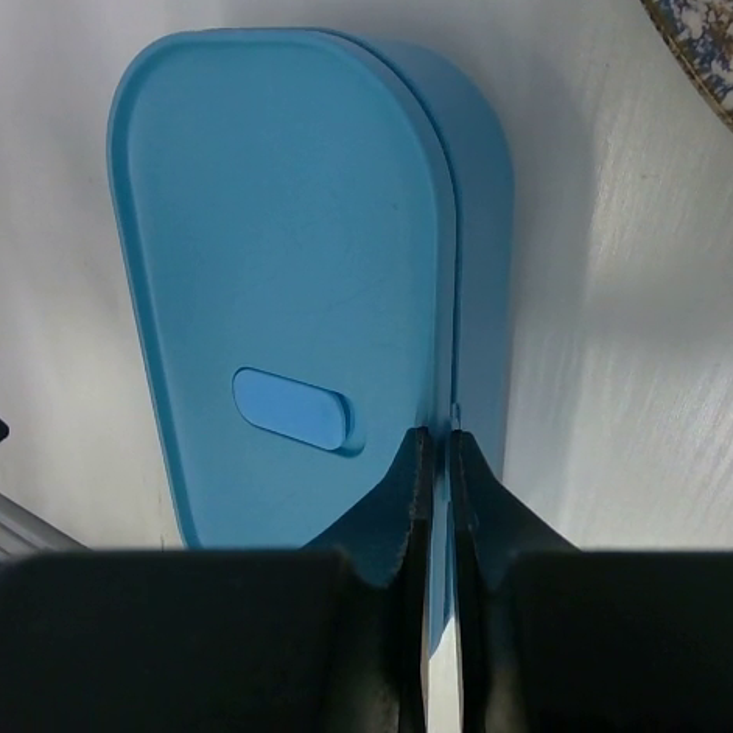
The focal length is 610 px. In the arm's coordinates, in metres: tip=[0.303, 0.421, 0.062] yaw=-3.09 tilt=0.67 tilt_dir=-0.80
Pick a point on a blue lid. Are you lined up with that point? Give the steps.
Blue lid: pixel (282, 189)
Going straight down, the gripper lands at: (488, 402)
Offset right in the picture: about -0.039 m
Offset up in the picture: about 0.059 m
Picture right, in the arm's axes = (cos(yaw), sin(yaw)) = (cos(-3.09), sin(-3.09)) = (-0.999, -0.052)
Picture up, in the arm's axes = (-sin(yaw), cos(yaw)) = (0.052, -0.999)
Move = offset right * picture right + offset up * picture up = -0.039 * (-0.999, -0.052) + 0.059 * (0.052, -0.999) = (0.042, -0.057) m
Goal = tip + move = (0.303, 0.421) + (0.042, -0.057) = (0.345, 0.364) m
Distance to move = sqrt(0.042^2 + (-0.057)^2) = 0.071 m
Lined up (within 0.02 m)? 0.071 >= 0.02, so no
